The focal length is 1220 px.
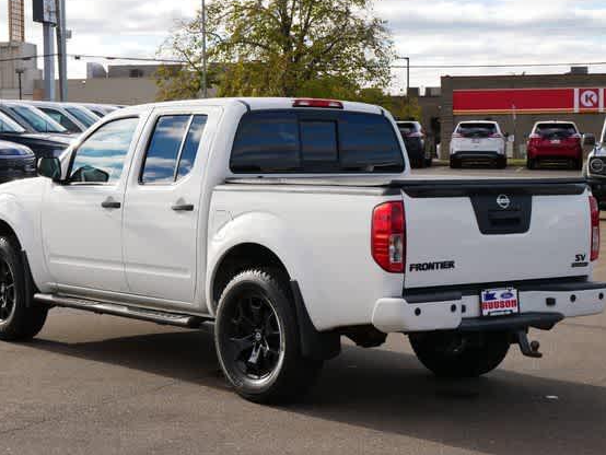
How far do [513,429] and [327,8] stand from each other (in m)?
51.9

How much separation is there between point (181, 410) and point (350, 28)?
169 ft

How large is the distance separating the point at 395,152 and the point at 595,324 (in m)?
2.83

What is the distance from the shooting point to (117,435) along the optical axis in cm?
656

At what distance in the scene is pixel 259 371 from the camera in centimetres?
747

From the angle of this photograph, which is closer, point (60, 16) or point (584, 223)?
point (584, 223)

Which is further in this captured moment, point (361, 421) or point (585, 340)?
point (585, 340)

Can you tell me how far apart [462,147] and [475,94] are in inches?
1201

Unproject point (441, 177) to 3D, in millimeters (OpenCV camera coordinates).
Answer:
(810, -291, 7146)

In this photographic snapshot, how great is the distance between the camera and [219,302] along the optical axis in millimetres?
7625

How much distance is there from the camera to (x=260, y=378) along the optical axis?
24.3 feet

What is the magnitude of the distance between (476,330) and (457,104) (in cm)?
6759

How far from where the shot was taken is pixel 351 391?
788cm

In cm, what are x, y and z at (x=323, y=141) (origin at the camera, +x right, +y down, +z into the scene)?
(14, -60, 856)

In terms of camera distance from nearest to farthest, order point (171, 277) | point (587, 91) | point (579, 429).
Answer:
point (579, 429), point (171, 277), point (587, 91)

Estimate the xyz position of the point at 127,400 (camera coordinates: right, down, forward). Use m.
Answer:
(-1.08, 1.07, 7.49)

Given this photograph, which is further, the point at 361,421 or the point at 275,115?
the point at 275,115

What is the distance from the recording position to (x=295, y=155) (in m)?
8.40

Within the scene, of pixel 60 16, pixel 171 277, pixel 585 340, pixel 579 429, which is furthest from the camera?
pixel 60 16

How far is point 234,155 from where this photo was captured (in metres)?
8.03

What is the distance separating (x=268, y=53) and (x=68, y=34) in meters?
11.8

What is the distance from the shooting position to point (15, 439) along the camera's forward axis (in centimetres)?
647

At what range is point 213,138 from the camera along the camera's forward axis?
802 centimetres
